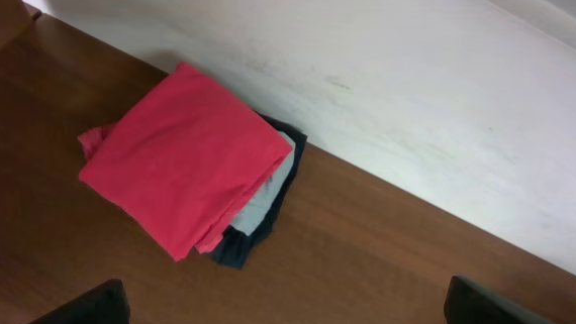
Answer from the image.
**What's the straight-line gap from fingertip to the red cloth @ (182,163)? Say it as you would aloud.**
thirty-eight centimetres

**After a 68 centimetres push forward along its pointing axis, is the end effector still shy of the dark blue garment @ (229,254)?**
no

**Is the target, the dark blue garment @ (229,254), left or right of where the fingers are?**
left

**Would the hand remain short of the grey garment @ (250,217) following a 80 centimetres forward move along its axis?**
no

